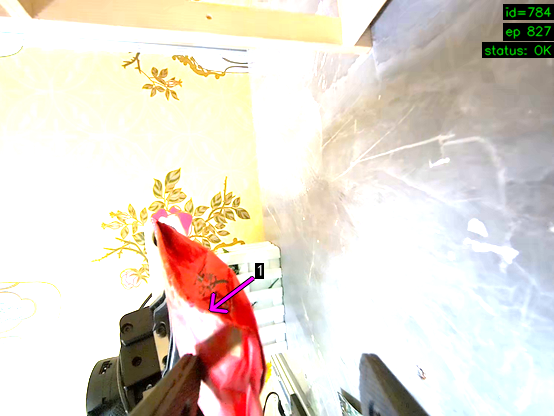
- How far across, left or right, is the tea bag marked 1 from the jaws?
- left: 23 mm
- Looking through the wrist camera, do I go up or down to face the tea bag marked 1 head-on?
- up
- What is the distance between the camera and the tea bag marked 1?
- 89 mm
